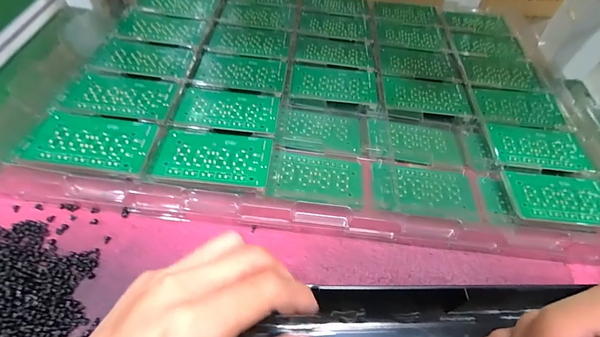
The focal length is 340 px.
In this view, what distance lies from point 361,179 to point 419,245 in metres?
0.084

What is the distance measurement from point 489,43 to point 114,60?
525 millimetres

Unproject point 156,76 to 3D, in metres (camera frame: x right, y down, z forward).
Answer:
(-0.167, -0.106, 0.389)

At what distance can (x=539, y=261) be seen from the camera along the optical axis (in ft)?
1.046

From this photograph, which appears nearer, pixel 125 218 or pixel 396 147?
pixel 125 218

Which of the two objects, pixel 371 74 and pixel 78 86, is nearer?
pixel 78 86

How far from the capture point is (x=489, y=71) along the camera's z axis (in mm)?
469

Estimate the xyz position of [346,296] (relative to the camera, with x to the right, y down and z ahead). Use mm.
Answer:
(39, 108, 284)

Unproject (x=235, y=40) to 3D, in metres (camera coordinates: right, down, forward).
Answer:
(-0.087, -0.172, 0.452)

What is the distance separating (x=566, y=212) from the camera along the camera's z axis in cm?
32.8

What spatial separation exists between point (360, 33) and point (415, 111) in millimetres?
170

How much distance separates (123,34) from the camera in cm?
44.3

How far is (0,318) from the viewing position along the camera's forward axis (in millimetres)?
240

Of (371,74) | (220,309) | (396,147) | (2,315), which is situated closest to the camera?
(220,309)

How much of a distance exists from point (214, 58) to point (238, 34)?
6.7 cm

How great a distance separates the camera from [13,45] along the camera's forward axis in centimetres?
44.5

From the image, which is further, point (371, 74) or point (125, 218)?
point (371, 74)

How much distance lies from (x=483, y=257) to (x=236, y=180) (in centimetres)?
24.6

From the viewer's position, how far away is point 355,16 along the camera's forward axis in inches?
20.73

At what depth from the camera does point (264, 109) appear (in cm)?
37.6

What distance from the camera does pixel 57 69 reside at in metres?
0.402

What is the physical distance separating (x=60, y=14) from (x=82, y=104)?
24.3cm

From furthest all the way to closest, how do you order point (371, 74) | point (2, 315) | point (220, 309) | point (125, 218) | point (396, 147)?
point (371, 74) > point (396, 147) > point (125, 218) > point (2, 315) > point (220, 309)
